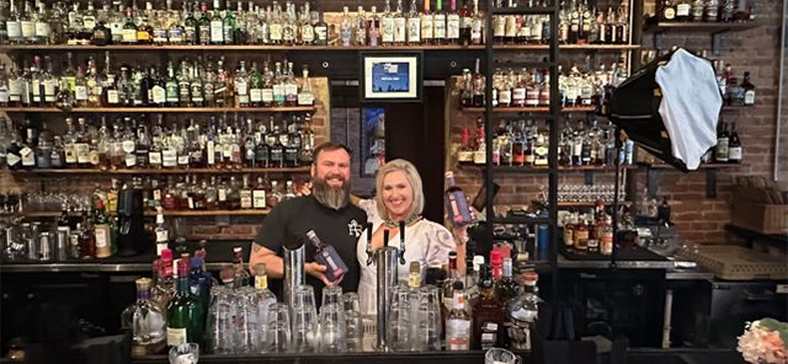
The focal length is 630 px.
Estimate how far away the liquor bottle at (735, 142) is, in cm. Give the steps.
Edges: (734, 123), (734, 162)
Real span ≈ 27.0 cm
Apparent span = 162 - 123 = 39 px
Depth = focal length · real span / apparent span = 630 · 27.0 / 39 = 436.2 cm
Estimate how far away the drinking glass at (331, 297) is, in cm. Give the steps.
Edges: (321, 297), (342, 297)
Real span ≈ 5.9 cm
Apparent span = 342 - 321 = 21 px
Depth = focal length · real span / apparent span = 630 · 5.9 / 21 = 177.0 cm
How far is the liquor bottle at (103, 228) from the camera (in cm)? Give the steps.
Edges: (100, 198), (104, 258)
Real span ≈ 37.4 cm
Apparent span = √((104 - 100)² + (258 - 198)²) = 60 px
Depth = focal length · real span / apparent span = 630 · 37.4 / 60 = 392.7 cm
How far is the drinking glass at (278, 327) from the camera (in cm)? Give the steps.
Edges: (278, 302), (278, 353)
Real span ≈ 14.3 cm
Apparent span = 353 - 302 = 51 px
Depth = focal length · real span / apparent span = 630 · 14.3 / 51 = 176.6 cm
